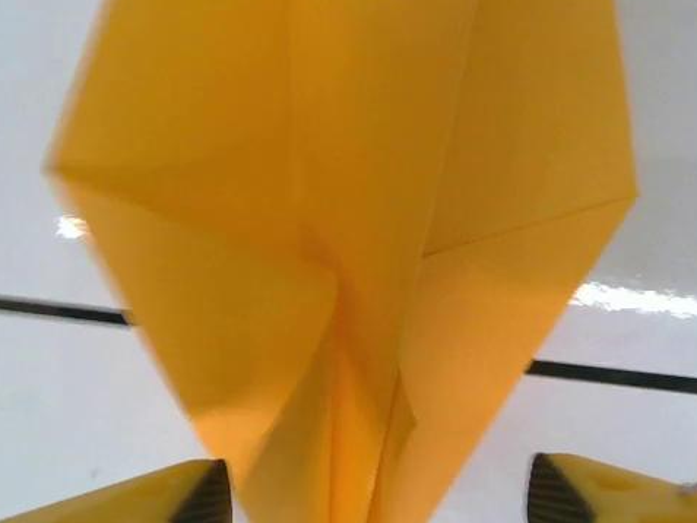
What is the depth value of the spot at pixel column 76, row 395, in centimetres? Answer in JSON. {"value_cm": 14.9}
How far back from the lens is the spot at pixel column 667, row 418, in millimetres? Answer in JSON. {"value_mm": 131}
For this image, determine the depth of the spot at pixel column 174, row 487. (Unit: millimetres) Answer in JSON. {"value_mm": 78}
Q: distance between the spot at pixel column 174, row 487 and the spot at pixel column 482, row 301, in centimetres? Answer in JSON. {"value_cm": 7.7}
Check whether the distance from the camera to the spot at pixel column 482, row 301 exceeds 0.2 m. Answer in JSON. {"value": false}
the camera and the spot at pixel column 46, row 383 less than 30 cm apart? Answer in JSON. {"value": true}
